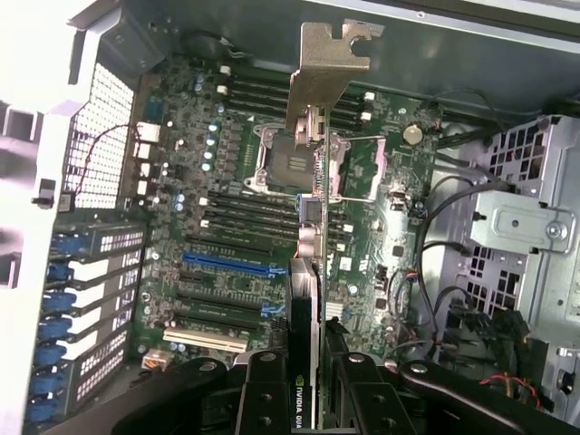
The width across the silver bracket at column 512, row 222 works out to 5 cm.
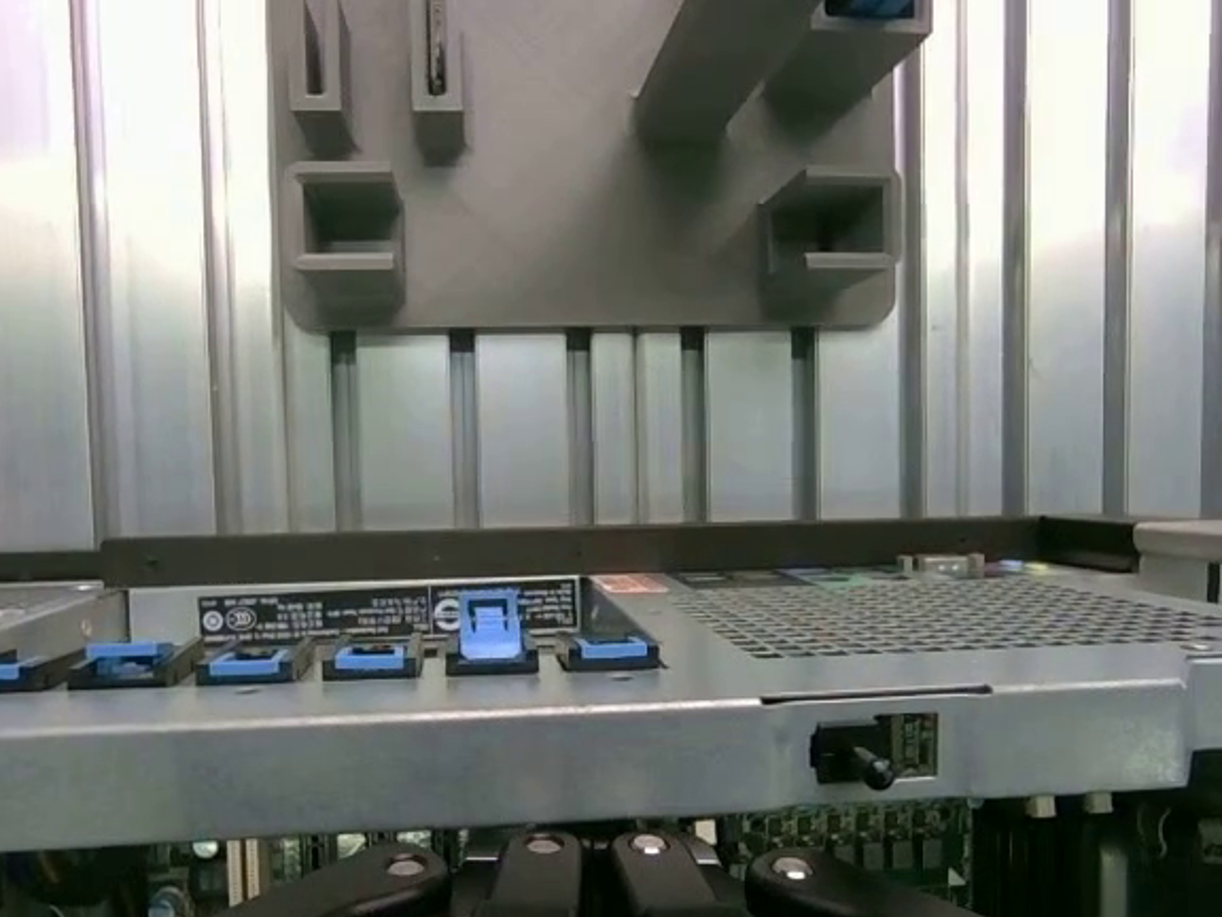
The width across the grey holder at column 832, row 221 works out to 5 cm.
